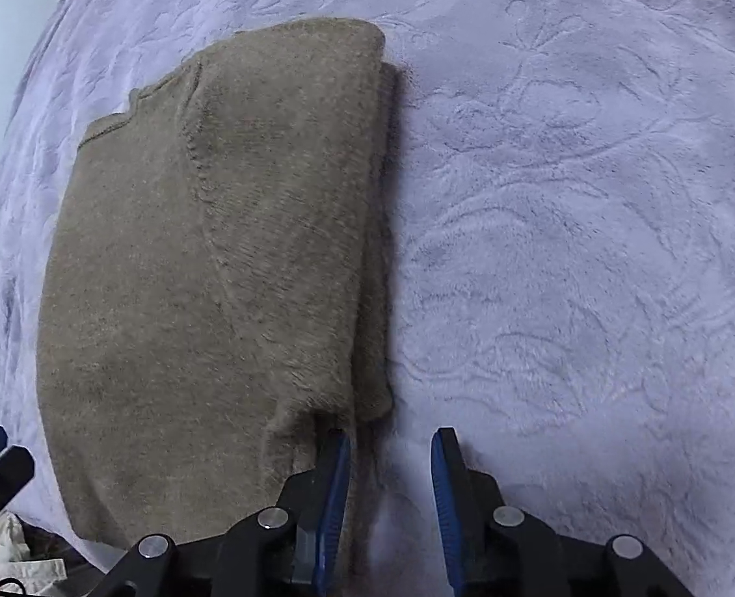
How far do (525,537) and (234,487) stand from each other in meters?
0.10

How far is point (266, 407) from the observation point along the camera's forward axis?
12.1cm

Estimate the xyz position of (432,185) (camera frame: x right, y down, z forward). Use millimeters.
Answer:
(20, -37, 124)

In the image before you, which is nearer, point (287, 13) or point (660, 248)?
point (660, 248)

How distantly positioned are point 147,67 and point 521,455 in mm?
296

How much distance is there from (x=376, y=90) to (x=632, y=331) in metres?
0.11

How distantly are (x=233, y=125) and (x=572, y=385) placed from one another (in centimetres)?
14.1

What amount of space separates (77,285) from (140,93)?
0.372ft

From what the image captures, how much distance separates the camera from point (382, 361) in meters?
0.12

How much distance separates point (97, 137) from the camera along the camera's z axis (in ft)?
0.64

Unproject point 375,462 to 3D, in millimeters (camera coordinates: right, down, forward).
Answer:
(2, 52, 120)

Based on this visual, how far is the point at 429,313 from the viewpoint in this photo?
119 millimetres

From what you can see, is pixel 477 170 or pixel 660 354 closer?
pixel 660 354

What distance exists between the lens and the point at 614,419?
0.301 ft

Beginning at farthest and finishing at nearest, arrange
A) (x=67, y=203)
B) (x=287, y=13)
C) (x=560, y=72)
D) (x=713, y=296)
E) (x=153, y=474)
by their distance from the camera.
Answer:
(x=67, y=203), (x=287, y=13), (x=153, y=474), (x=560, y=72), (x=713, y=296)

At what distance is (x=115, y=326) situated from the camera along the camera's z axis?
0.14 metres

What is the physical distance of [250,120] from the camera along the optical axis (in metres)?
0.13

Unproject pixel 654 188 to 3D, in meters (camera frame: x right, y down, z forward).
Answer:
(0.086, -0.036, 0.095)

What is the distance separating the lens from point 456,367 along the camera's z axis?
0.11 metres

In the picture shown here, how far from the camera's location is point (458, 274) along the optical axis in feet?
0.38

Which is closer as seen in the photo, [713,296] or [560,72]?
[713,296]

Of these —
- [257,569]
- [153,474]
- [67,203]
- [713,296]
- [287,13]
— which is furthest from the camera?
[67,203]

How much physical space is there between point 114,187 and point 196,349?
4.32 inches
